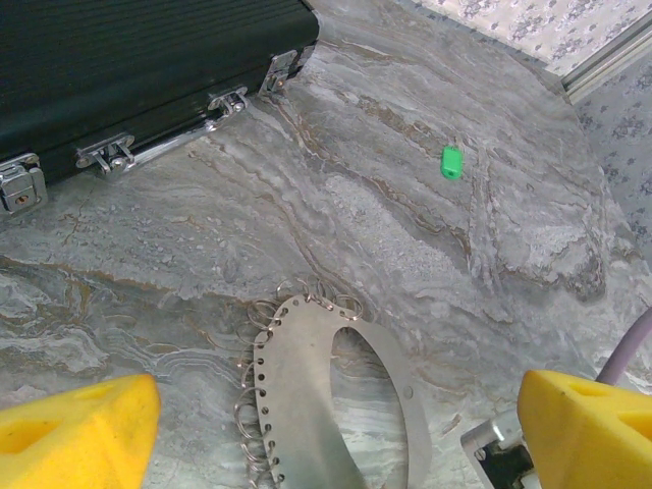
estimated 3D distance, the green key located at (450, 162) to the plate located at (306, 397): 30 centimetres.
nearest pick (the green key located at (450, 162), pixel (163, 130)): Pixel (163, 130).
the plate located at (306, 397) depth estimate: 26 centimetres.
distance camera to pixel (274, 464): 23 centimetres.
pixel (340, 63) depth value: 42 centimetres.
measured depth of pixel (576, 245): 51 centimetres.
